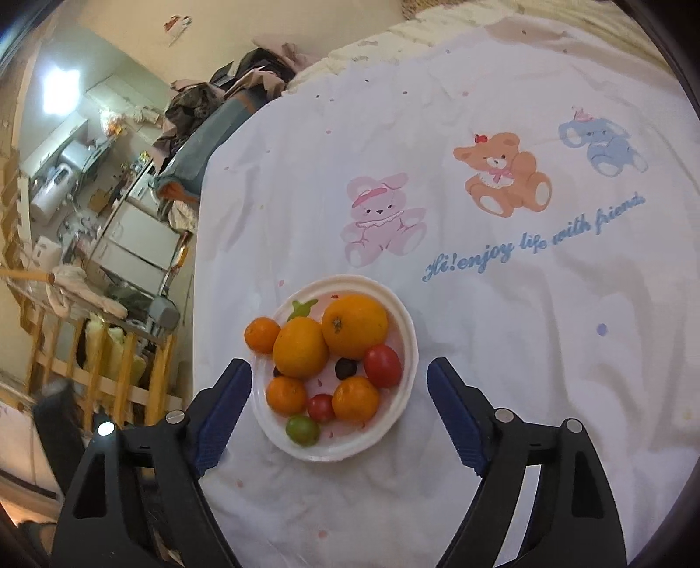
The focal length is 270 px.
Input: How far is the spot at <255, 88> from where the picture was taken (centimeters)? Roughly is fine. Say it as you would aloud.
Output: Sixty-nine centimetres.
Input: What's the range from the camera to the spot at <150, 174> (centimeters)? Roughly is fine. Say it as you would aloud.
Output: Two hundred eleven centimetres.
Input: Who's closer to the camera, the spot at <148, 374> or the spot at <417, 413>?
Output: The spot at <417, 413>.
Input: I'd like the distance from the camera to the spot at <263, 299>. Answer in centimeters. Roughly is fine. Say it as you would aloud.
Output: Thirty-seven centimetres.
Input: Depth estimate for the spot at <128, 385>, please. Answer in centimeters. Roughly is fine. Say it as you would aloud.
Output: One hundred fifteen centimetres.
